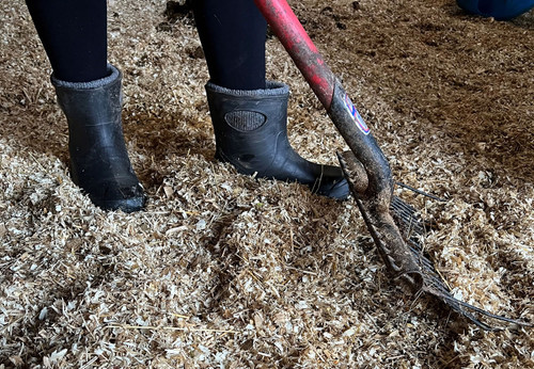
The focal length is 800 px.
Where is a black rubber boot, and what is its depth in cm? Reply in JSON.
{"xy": [99, 142], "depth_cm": 134.7}
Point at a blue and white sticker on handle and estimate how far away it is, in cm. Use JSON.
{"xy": [356, 115], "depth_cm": 124.2}
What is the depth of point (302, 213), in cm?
134.2
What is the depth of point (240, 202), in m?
1.354
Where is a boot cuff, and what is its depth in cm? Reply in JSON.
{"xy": [252, 93], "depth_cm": 134.2}
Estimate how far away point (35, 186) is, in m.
1.394
